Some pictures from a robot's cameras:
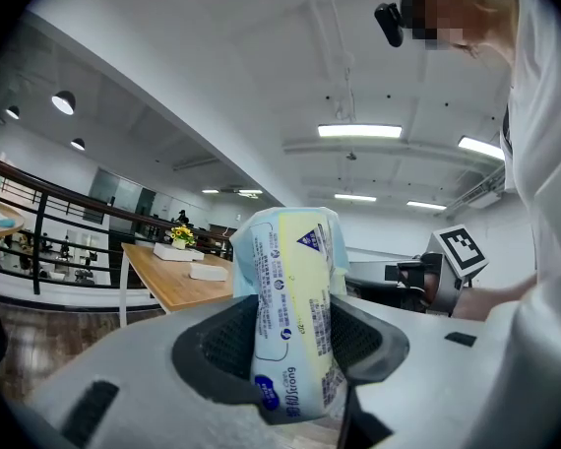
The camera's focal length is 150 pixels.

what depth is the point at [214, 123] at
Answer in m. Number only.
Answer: 1.8
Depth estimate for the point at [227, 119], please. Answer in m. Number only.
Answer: 1.9
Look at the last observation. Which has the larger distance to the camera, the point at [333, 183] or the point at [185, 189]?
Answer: point at [185, 189]
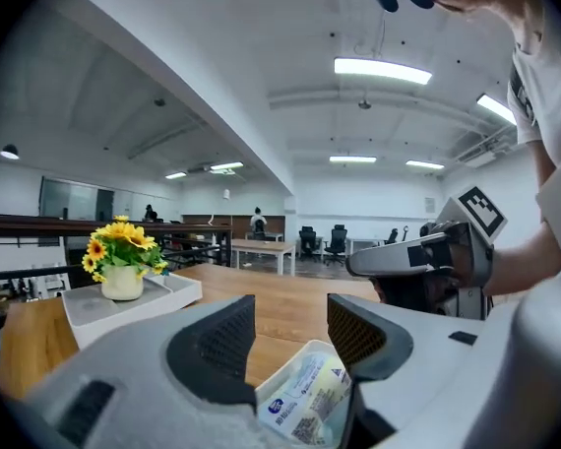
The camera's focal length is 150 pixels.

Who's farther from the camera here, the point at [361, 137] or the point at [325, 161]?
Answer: point at [325, 161]
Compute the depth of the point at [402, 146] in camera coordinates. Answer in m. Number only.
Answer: 3.2
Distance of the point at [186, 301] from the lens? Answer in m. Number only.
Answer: 0.4
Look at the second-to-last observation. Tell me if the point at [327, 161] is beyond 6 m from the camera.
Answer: No
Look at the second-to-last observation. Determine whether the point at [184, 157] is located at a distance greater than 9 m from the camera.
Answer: No
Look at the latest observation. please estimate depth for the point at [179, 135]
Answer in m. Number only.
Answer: 3.3
